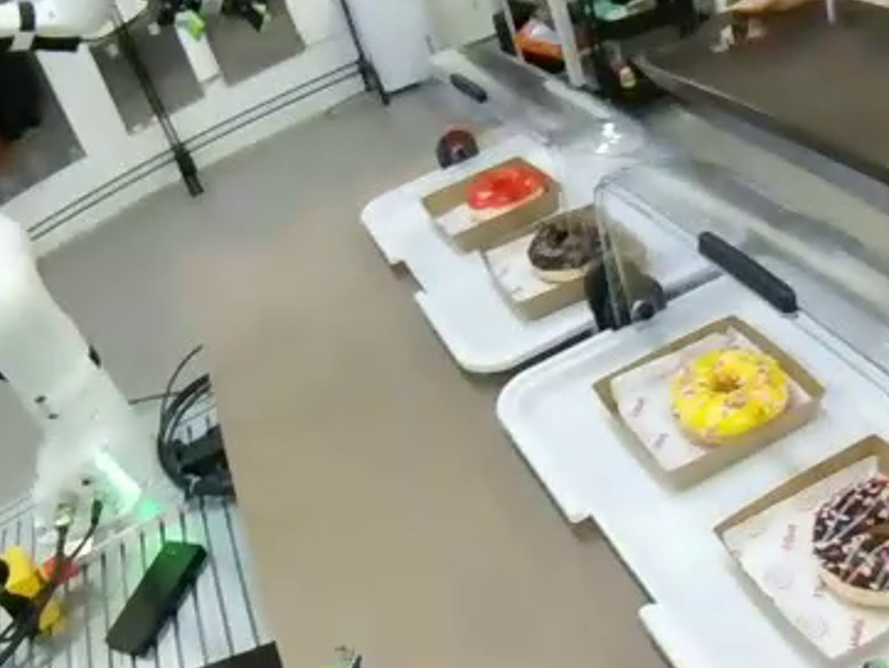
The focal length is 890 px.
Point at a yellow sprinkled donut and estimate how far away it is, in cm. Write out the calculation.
Location: (727, 393)
Edge pixels: (677, 418), (778, 367)
Span in the image = sqrt((778 - 677)^2 + (418 - 367)^2) = 113 px
True span ≈ 9.0 cm
Distance from the camera = focal length * true span / span in the image = 890 * 9.0 / 113 = 70.9 cm
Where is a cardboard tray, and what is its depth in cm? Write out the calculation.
Location: (710, 462)
Edge pixels: (629, 441), (791, 356)
Span in the image = sqrt((791 - 629)^2 + (441 - 356)^2) = 183 px
True span ≈ 14.9 cm
Distance from the camera = focal length * true span / span in the image = 890 * 14.9 / 183 = 72.5 cm
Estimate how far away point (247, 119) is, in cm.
414.7
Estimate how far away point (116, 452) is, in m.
1.023
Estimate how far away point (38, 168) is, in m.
3.741
